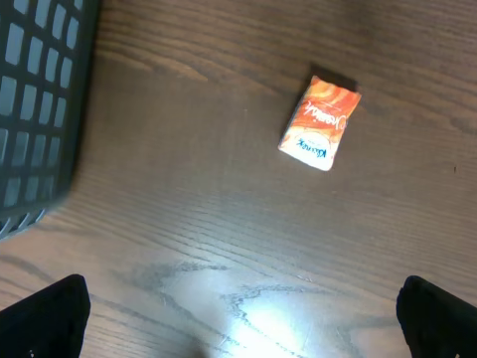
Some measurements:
Looking at this picture, how long is the orange packet, in meters?
0.072 m.
width of the orange packet, in meters?
0.045 m.
Depth of the orange packet from the viewer, in meters?
0.289 m.
